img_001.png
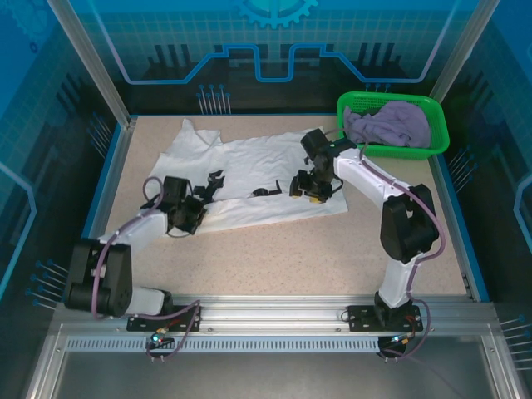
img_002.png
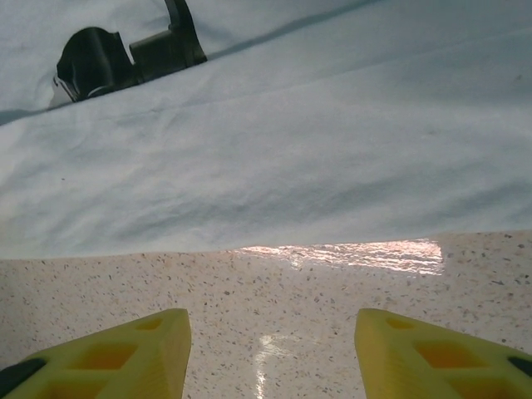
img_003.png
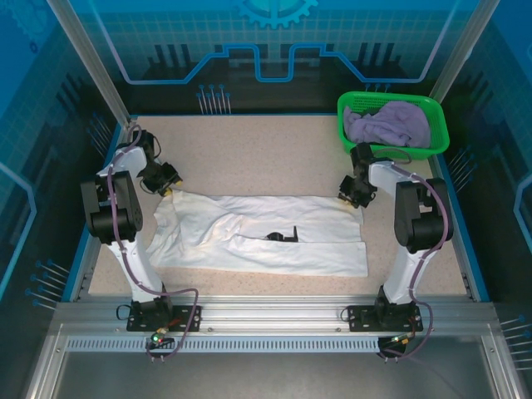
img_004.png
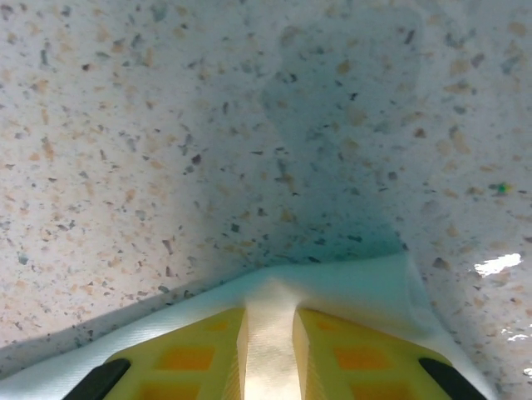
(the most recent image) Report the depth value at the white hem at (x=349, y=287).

80 millimetres

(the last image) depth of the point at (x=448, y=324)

83 millimetres

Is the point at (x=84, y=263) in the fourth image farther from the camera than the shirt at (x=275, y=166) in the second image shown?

No

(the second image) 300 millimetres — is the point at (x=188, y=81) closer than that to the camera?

Yes

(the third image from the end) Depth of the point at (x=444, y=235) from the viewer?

162 millimetres

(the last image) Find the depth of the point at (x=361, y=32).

65 millimetres

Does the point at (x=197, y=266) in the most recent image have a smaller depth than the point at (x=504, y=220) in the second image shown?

Yes

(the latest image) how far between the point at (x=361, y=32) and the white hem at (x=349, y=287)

57 millimetres

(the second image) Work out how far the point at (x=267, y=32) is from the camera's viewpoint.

149 millimetres

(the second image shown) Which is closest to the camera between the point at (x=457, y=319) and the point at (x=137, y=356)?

The point at (x=137, y=356)

